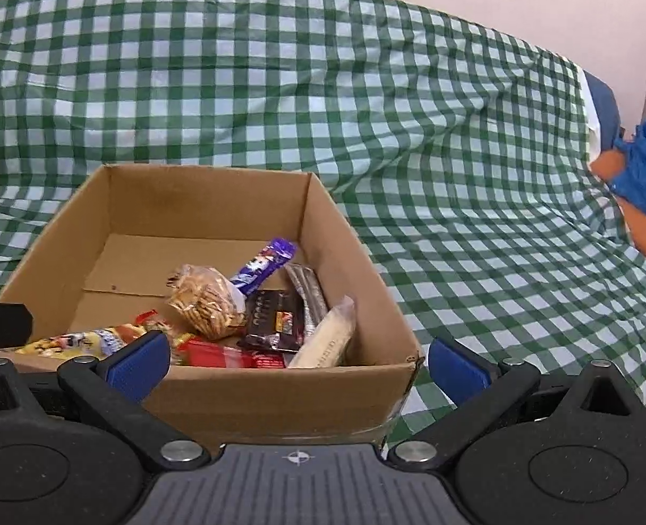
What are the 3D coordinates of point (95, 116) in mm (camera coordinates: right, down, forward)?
(-404, -259, 591)

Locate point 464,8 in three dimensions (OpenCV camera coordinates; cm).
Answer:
(39.4, -67.5, 86.1)

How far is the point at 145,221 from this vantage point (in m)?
0.487

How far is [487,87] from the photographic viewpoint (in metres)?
0.817

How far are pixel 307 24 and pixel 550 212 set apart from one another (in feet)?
2.358

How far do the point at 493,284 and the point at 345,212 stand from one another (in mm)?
288

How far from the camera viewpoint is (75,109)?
568mm

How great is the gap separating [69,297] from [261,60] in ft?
1.815

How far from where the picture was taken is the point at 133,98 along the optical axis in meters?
0.619

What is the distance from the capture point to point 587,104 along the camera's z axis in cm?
97.4

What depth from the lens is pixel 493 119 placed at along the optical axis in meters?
0.860

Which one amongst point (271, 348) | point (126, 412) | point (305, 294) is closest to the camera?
point (126, 412)

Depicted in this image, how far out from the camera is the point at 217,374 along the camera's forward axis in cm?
19.7

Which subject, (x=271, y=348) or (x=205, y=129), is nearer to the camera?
(x=271, y=348)

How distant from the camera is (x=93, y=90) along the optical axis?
58.8 centimetres

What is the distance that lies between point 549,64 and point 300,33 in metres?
0.753

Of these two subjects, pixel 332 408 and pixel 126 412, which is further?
pixel 332 408

